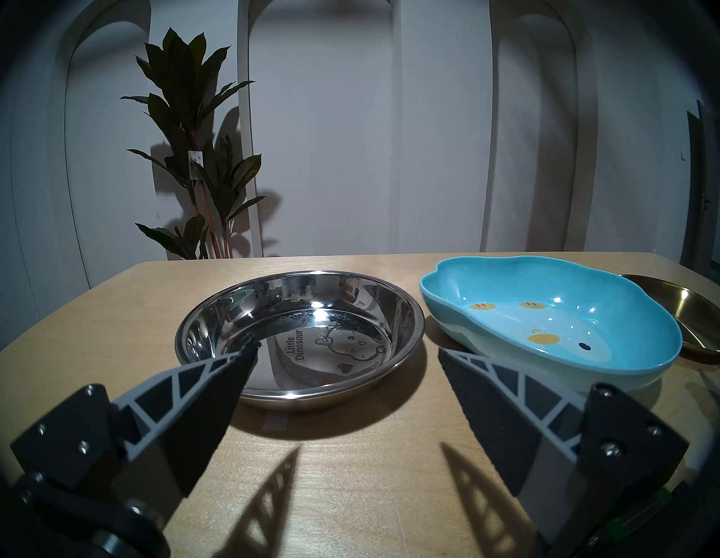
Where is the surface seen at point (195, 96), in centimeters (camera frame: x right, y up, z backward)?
(-67.0, 76.3, -101.6)

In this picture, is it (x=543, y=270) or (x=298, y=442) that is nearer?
(x=298, y=442)

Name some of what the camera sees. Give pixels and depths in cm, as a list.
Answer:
- blue lobed dish (546, 315): 28.2 cm
- shiny steel deep dish (300, 334): 26.1 cm

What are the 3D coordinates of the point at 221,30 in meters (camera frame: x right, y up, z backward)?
(-0.645, 1.192, -1.074)

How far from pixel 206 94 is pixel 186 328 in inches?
56.88

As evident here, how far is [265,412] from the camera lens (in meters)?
0.17

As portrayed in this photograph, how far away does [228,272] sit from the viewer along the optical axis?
0.44 m

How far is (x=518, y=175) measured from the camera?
1633mm

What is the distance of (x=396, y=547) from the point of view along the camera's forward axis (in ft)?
0.32

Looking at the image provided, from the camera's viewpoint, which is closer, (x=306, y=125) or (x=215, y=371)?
(x=215, y=371)

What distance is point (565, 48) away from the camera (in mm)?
1358

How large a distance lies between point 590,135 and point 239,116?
207.4cm

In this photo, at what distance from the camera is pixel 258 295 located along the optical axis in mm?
288

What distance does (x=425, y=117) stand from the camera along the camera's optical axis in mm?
1310

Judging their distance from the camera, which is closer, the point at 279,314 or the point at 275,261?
the point at 279,314

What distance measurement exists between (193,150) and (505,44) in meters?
1.85

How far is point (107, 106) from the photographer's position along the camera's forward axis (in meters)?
1.26

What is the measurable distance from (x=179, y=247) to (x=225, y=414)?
54.15 inches
